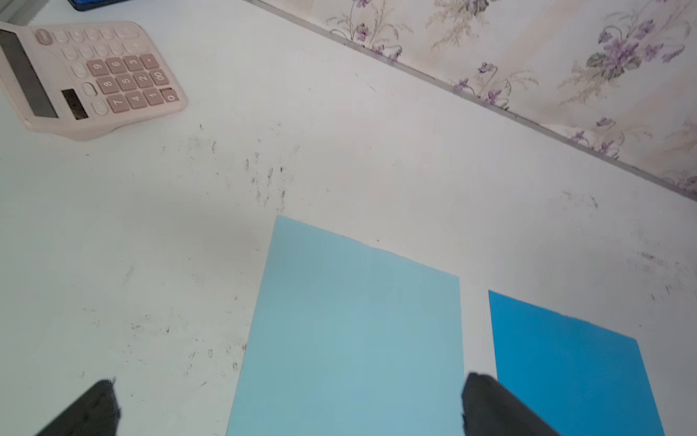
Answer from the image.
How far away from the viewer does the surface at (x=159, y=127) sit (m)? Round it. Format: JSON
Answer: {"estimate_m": 0.33}
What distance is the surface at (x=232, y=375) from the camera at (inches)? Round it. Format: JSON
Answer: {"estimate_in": 11}
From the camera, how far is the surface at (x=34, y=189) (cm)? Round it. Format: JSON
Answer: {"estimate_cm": 26}
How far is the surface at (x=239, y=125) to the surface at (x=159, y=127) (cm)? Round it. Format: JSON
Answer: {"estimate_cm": 8}
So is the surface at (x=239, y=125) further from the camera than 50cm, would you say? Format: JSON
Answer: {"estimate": false}
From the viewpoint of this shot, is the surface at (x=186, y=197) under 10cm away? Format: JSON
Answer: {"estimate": false}
